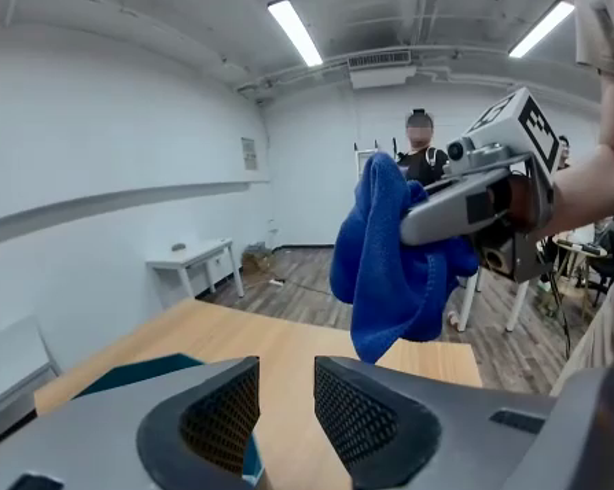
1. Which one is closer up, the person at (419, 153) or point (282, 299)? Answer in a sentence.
Weighing the person at (419, 153) against point (282, 299) for camera distance, the nearer is the person at (419, 153).
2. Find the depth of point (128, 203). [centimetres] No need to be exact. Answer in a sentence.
Point (128, 203) sits 165cm from the camera.
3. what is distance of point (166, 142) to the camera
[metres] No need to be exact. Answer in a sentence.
Point (166, 142) appears at a camera distance of 1.97m.
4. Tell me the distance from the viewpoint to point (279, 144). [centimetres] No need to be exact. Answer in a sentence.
Point (279, 144) is at a depth of 402cm.
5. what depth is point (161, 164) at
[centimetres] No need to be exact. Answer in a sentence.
Looking through the camera, point (161, 164) is about 194cm away.
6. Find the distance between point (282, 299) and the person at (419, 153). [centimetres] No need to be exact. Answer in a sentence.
The straight-line distance between point (282, 299) and the person at (419, 153) is 205cm.
